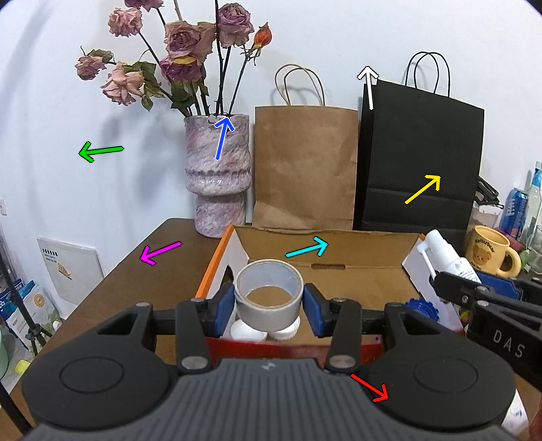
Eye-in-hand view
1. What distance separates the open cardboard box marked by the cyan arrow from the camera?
16 in.
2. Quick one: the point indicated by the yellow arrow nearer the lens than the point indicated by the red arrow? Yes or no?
No.
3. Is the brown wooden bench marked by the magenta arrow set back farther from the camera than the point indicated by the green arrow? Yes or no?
No.
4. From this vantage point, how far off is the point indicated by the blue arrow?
16 in.
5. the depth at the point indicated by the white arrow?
17 in.
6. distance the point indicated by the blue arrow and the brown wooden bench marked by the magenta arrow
11 in.
